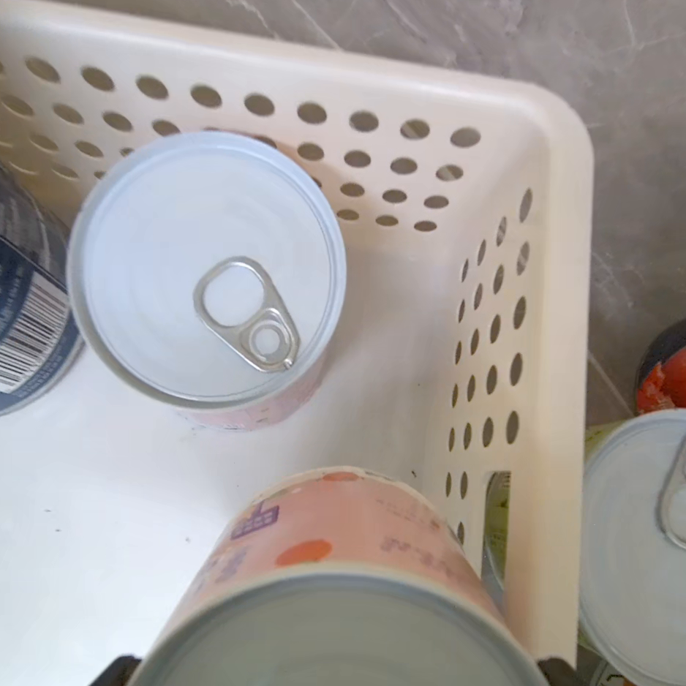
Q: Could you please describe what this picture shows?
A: A pink-labelled can is held over a cream plastic basket containing other cans, with more cans outside it on a grey marbled surface.
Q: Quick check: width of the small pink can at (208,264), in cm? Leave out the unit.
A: 7.7
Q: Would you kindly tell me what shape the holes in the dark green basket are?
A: The basket is actually cream-coloured, and its small holes are rounded.
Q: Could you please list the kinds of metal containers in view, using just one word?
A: Cans
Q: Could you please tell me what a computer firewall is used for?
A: Filtering network traffic
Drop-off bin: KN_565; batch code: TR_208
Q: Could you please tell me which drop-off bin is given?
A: KN_565
